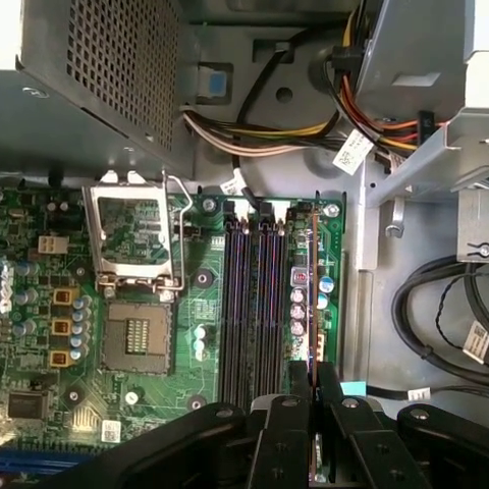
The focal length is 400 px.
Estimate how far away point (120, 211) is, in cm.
24.0
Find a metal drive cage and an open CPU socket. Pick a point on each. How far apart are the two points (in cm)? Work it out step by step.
Metal drive cage: pixel (467, 92), depth ≈ 8.8 cm
Open CPU socket: pixel (136, 337), depth ≈ 23.8 cm
Gap across the image ≈ 15.5 cm
Depth gap = 23.8 - 8.8 = 15.0 cm
Straight-line distance = sqrt(gap across the image^2 + depth gap^2) = sqrt(15.5^2 + 15.0^2) = 21.6 cm
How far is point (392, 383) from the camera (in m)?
0.245
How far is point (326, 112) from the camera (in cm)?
24.5
